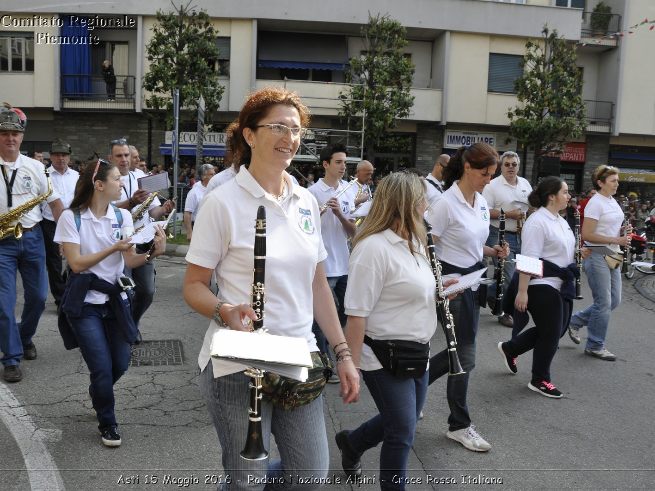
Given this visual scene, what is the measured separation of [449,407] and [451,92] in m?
22.5

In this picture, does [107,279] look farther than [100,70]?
No

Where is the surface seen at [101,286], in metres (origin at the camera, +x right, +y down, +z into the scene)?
(-1.52, 0.27, 4.01)

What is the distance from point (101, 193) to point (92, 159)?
0.65 metres

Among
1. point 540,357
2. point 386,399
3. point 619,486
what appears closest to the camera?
point 386,399

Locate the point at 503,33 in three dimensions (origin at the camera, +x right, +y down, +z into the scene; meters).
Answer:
(7.26, -8.78, 25.15)

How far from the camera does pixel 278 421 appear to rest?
2.39 metres

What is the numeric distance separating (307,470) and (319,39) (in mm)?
24605

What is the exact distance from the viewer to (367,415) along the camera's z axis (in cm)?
474

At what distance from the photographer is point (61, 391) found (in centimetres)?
487

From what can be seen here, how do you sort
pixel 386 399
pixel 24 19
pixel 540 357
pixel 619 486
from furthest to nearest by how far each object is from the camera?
pixel 24 19 > pixel 540 357 > pixel 619 486 > pixel 386 399

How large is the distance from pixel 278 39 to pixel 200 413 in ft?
74.0

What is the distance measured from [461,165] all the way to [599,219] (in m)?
2.96

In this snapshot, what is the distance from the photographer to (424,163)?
26.2 metres

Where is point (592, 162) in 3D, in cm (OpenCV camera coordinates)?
(1193, -372, 2747)

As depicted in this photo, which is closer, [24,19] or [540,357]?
[540,357]

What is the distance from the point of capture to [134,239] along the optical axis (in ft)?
13.1

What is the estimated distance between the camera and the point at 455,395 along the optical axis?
13.8 ft

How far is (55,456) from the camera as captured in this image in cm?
377

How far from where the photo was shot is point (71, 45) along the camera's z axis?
80.3 feet

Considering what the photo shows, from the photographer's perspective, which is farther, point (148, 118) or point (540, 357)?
point (148, 118)

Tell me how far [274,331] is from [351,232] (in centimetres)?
371

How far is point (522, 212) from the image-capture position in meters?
8.19
